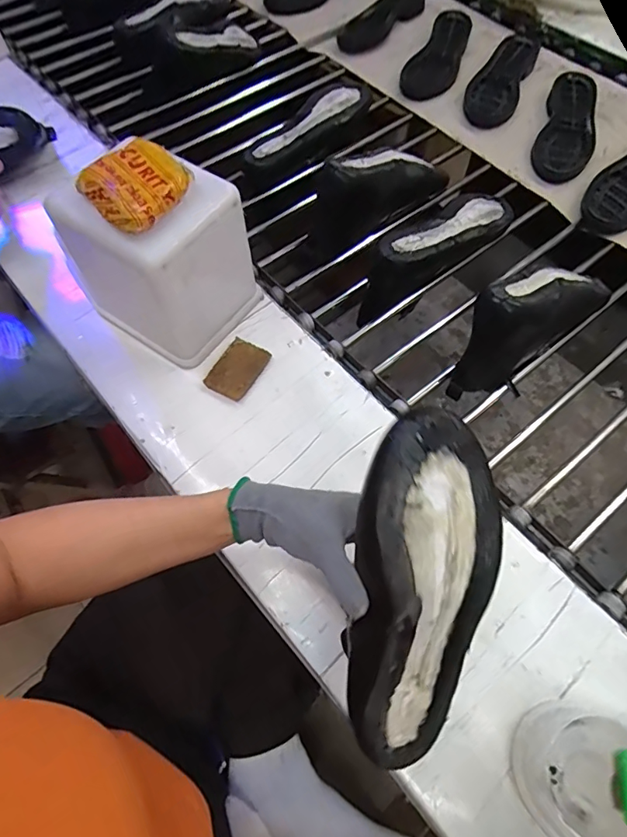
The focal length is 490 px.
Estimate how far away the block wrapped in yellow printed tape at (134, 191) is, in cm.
44.2
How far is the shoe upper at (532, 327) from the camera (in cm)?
58.5
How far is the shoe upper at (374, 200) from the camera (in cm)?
68.6
